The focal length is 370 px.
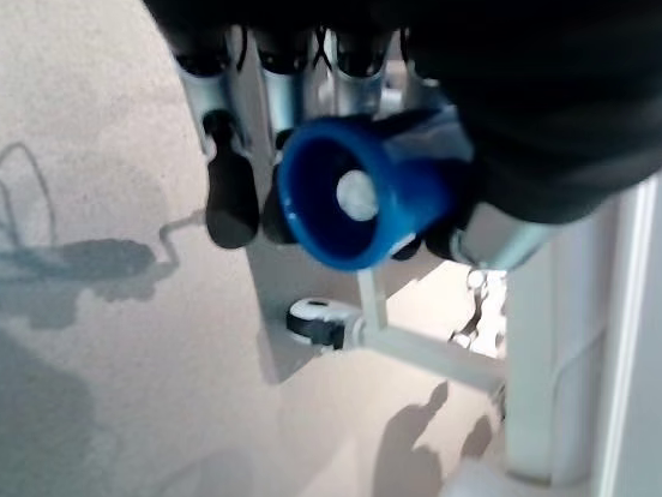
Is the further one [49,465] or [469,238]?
[49,465]

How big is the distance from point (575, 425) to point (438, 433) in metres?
0.885

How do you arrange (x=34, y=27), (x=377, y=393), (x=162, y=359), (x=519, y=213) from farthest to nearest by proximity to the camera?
1. (x=377, y=393)
2. (x=162, y=359)
3. (x=34, y=27)
4. (x=519, y=213)

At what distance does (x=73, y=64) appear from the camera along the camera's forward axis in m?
0.455

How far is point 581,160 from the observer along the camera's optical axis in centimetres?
6.1

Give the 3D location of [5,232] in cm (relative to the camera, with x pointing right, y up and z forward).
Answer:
(-34.7, 1.6, 41.5)

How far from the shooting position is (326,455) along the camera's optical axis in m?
0.758

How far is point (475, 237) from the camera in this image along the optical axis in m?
0.090

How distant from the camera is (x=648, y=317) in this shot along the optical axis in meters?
0.214

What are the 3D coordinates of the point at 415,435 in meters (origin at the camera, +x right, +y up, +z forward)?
(0.231, -0.510, 0.982)

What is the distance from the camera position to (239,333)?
1.981ft

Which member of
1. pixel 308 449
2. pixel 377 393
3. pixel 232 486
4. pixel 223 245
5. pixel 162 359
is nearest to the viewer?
pixel 223 245

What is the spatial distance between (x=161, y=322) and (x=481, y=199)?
528 mm

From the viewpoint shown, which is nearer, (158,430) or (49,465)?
(49,465)

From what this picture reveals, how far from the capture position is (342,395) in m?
0.779

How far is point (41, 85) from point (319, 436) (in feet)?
2.294

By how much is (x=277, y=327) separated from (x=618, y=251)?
532 millimetres

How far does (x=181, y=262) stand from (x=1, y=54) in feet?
0.931

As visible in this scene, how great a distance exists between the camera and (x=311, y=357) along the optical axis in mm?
710

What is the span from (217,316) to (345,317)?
200 millimetres

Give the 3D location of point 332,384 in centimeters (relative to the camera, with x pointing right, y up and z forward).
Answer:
(0.4, -28.2, 75.6)

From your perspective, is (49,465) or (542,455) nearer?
(542,455)

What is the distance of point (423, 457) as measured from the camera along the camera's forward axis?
102.1 cm
